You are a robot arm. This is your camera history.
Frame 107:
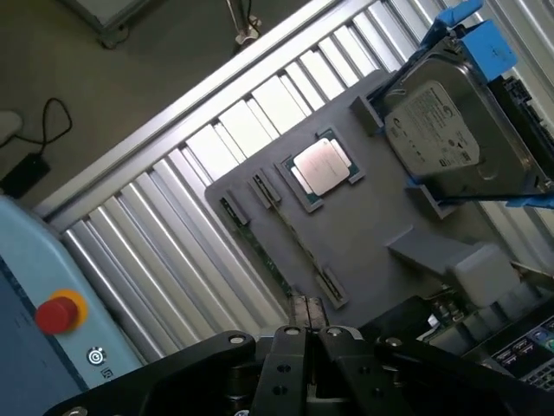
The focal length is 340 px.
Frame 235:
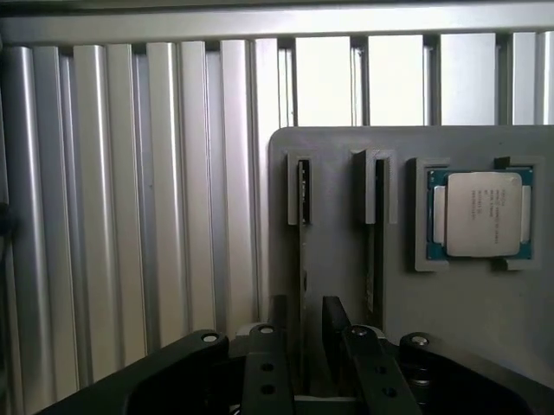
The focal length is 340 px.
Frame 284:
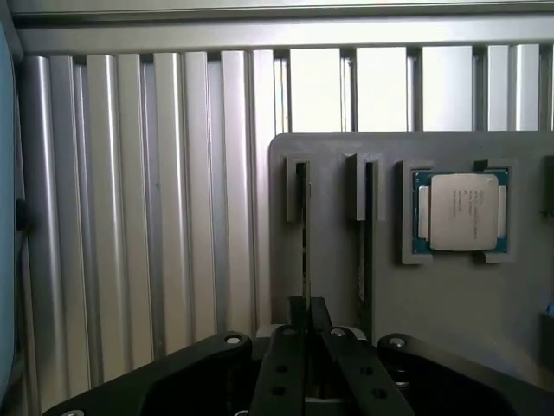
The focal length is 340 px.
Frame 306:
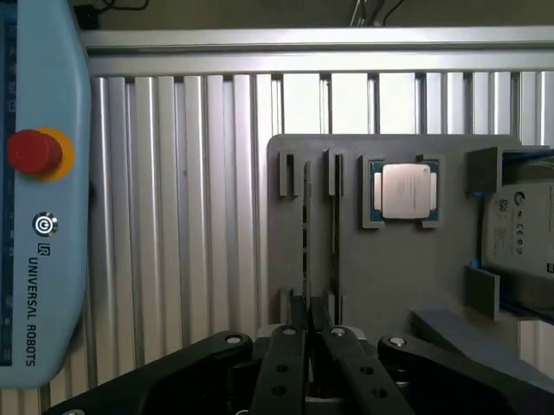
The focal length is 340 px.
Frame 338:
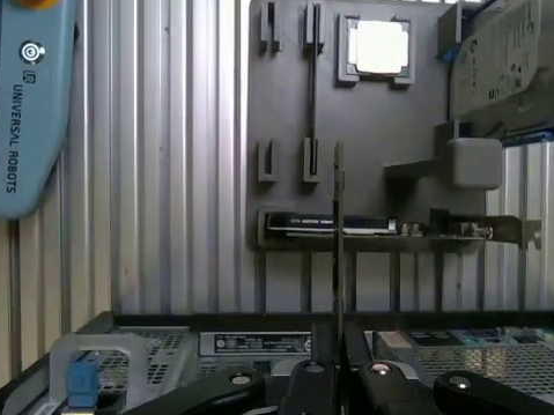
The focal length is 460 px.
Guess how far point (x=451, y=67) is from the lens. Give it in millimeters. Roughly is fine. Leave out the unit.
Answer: 382
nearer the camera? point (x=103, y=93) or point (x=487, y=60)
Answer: point (x=487, y=60)
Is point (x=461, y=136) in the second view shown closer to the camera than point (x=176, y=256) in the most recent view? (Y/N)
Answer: Y
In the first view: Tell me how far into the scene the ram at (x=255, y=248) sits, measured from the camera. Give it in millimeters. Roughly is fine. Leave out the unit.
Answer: 322
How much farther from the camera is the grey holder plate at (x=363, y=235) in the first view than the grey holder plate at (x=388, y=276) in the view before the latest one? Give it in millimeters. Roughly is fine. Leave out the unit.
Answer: 49
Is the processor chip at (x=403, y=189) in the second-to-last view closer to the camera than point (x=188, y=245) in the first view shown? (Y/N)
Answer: Y
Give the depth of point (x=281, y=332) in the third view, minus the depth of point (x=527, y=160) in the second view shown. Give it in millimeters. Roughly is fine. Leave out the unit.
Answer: -58
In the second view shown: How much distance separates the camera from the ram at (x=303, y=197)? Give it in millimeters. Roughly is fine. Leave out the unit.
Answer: 161
